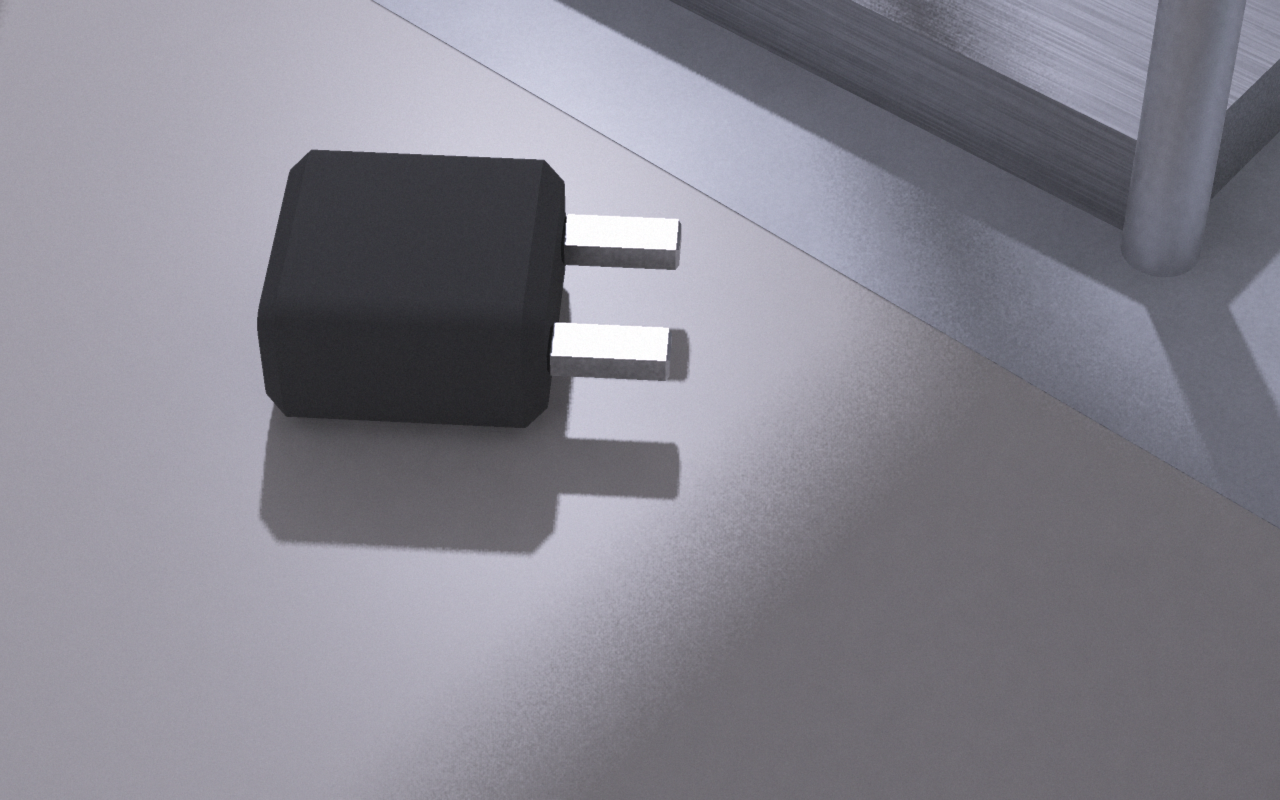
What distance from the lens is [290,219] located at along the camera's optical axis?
0.41 meters

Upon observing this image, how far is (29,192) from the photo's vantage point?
44.7 centimetres

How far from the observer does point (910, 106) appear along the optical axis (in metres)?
0.45

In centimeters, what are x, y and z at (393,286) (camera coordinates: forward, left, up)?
(40.0, 3.3, 1.5)

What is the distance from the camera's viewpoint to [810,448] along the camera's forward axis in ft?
1.34

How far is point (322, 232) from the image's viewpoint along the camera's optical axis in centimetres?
40.8

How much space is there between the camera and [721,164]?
0.45 metres

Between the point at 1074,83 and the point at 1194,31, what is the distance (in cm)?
3.7

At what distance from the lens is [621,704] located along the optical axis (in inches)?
14.92

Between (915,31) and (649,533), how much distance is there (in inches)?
3.73

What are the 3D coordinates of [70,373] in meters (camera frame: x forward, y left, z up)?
(0.420, 0.081, 0.004)

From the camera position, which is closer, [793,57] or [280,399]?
[280,399]

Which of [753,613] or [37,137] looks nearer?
[753,613]

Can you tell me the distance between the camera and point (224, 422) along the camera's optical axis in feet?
1.36

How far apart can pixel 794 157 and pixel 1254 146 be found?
0.07 metres

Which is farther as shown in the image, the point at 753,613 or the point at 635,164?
the point at 635,164

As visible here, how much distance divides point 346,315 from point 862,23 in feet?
0.33
